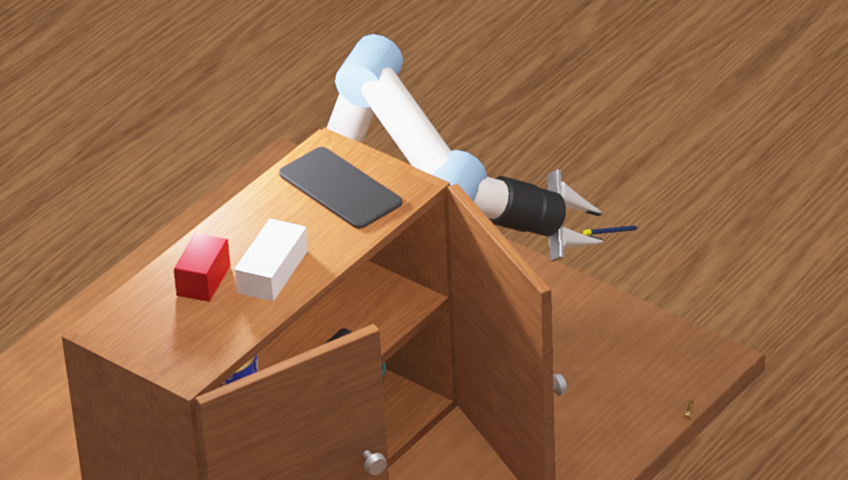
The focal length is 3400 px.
**Estimate the distance between the camera and the spot at pixel (418, 192). (in meters)**
Approx. 4.19 m.

**Let me know the depth of the block @ (271, 260). (in meters)**
Approx. 4.04 m.

**Which one is more distant from the lens: the phone @ (340, 187) or the spot at pixel (230, 67)?**
The spot at pixel (230, 67).

**Distance of the spot at pixel (390, 242) relative to the phone @ (340, 187)? (in meters)**
Approx. 0.16 m.

**How far is the spot at pixel (300, 174) from me, looking through this camera? (in meters)**
Approx. 4.22 m.

**Between the spot at pixel (387, 148) and the spot at pixel (241, 423), which is nearer the lens?**
The spot at pixel (241, 423).

**What's the distance to the spot at pixel (198, 444) from the camera position? (in meters)**
Approx. 3.96 m.

